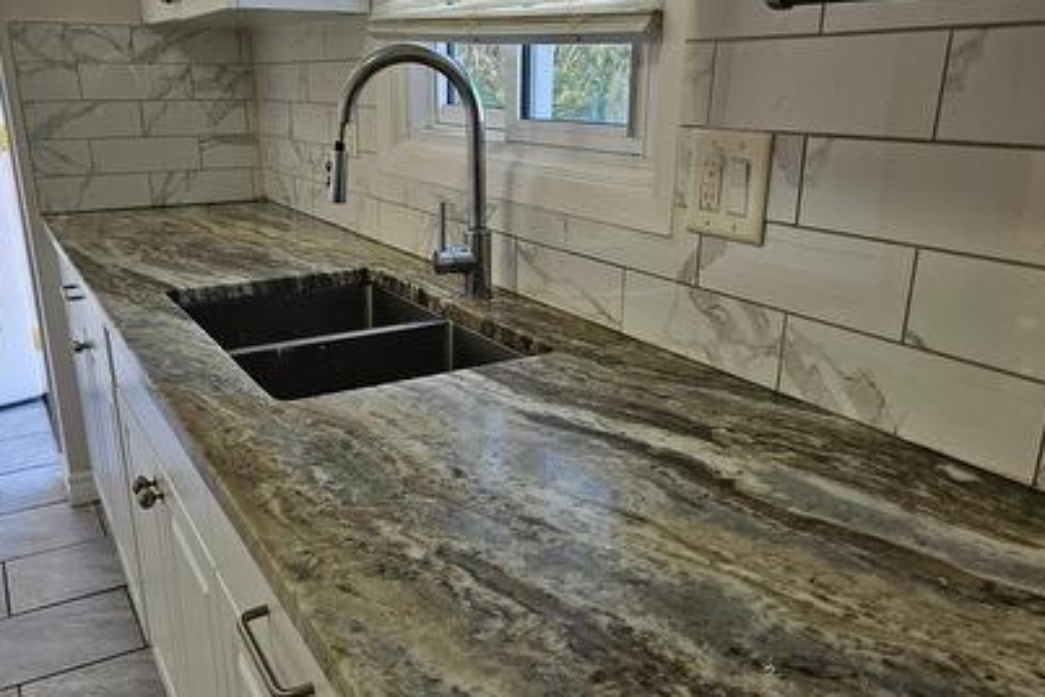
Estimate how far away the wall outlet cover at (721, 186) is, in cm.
106.2
